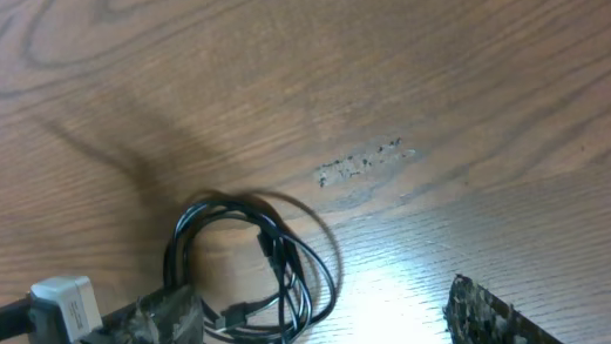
Let me know the depth of the surface at 344,299. Measure in centimeters. Format: JSON

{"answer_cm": 31.7}

Which of these is closer to the viewer: the surface at 120,24 or the surface at 31,251? Format: JSON

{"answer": "surface at 120,24"}

what is distance of the surface at 148,215 to the camera
Measure in centimeters. Format: JSON

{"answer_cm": 37.2}

Estimate the distance that separates the surface at 319,163 and the surface at 344,299. Measure in centimeters. Format: JSON

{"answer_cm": 11.7}

Tell me which of the surface at 215,1 and the surface at 87,245 sits nearer to the lens. Format: JSON

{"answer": "surface at 215,1"}

